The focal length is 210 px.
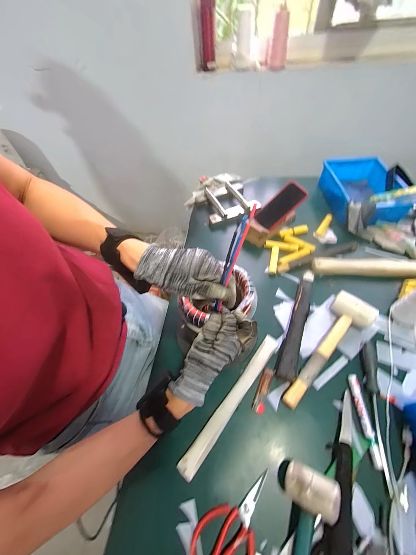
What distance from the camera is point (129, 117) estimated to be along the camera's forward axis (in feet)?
3.95

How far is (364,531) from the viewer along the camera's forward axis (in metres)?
0.32

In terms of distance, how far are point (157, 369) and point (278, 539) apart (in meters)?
0.34

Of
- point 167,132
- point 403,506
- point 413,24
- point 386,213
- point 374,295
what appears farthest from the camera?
point 167,132

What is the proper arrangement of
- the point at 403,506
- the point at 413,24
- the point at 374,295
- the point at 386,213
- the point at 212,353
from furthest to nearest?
the point at 413,24 → the point at 386,213 → the point at 374,295 → the point at 403,506 → the point at 212,353

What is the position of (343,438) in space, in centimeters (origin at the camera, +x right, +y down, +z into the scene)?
(23.6, 28.2, 37.0)

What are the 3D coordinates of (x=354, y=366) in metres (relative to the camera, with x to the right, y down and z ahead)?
(0.315, 0.191, 0.455)

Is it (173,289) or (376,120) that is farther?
(376,120)

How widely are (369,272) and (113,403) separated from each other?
0.67m

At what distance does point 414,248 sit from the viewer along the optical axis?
0.61 metres

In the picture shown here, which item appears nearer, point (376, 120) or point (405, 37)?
point (405, 37)

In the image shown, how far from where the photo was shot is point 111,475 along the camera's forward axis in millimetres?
240

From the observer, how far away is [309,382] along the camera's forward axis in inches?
16.84

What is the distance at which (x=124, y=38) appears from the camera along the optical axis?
3.048 feet

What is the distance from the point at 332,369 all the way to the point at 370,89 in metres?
1.22

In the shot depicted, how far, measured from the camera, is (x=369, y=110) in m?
1.01

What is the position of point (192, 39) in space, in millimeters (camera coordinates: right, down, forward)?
(-65, -985, 875)

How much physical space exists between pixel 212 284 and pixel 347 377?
389 millimetres

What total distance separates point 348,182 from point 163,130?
3.456 feet

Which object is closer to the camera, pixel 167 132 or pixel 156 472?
pixel 156 472

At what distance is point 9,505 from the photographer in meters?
0.21

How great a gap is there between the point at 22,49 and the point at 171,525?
181.9cm

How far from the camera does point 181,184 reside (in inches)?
58.53
